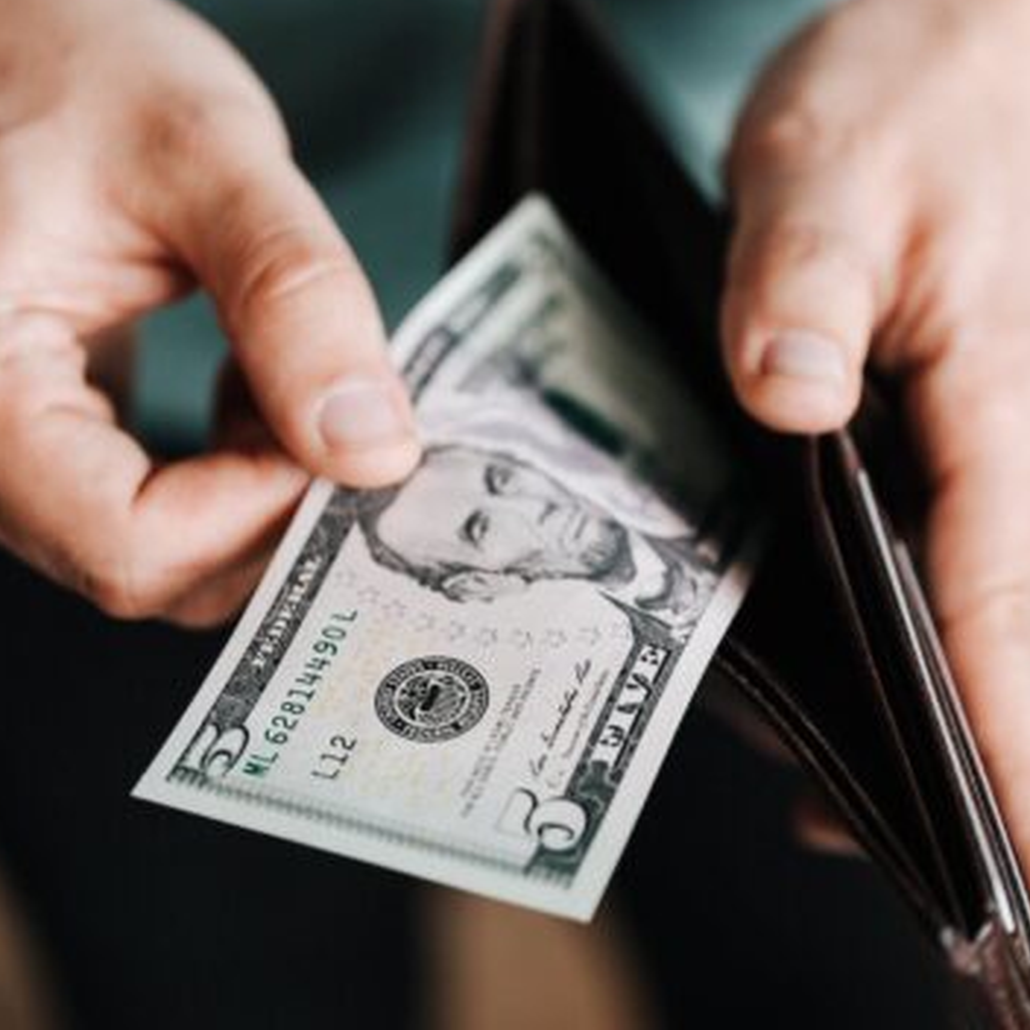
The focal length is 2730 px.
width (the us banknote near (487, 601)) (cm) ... 6.3
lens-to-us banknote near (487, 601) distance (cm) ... 40.4
